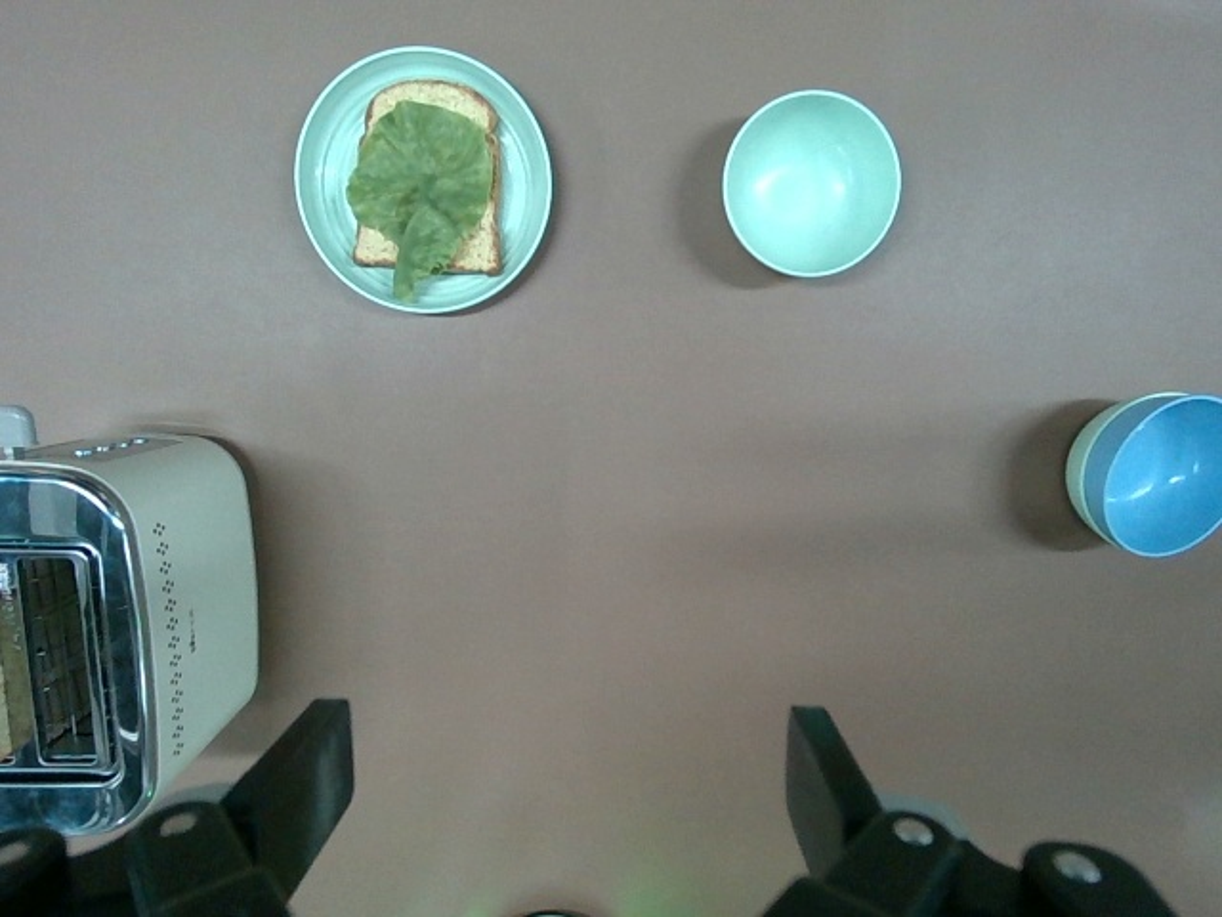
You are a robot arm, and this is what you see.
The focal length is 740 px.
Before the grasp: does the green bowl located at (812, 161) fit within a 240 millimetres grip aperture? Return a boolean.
True
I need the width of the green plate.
198 millimetres
